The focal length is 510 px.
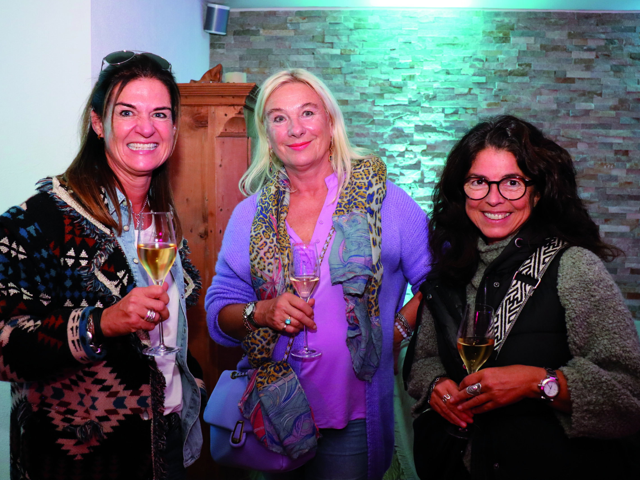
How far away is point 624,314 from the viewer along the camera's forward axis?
125 centimetres

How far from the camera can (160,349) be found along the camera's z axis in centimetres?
125

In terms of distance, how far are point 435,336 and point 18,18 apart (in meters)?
2.00

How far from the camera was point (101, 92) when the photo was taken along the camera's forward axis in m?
1.44

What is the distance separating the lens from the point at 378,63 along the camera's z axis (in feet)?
14.9

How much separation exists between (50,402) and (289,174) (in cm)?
105

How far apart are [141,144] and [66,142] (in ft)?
2.72

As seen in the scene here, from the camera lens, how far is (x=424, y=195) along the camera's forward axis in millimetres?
4633

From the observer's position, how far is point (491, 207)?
148cm

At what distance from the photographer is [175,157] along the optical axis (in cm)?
286

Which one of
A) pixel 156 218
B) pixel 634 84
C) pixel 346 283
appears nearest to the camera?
pixel 156 218

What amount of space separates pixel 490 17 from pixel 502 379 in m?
4.10

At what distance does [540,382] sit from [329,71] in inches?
151

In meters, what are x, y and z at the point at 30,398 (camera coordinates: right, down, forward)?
(-0.72, 0.39, 1.26)

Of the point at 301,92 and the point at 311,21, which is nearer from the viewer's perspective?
the point at 301,92

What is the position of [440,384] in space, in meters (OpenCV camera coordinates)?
(0.33, 0.40, 1.42)

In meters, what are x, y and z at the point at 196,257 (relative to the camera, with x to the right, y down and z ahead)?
(-0.71, 0.10, 2.95)

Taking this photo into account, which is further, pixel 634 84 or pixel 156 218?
pixel 634 84

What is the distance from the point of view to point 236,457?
169cm

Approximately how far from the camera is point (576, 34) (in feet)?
14.9

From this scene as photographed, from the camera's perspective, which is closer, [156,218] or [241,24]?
[156,218]

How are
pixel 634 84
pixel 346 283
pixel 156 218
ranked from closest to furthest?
pixel 156 218 < pixel 346 283 < pixel 634 84

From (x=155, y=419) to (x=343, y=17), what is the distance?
4067 mm
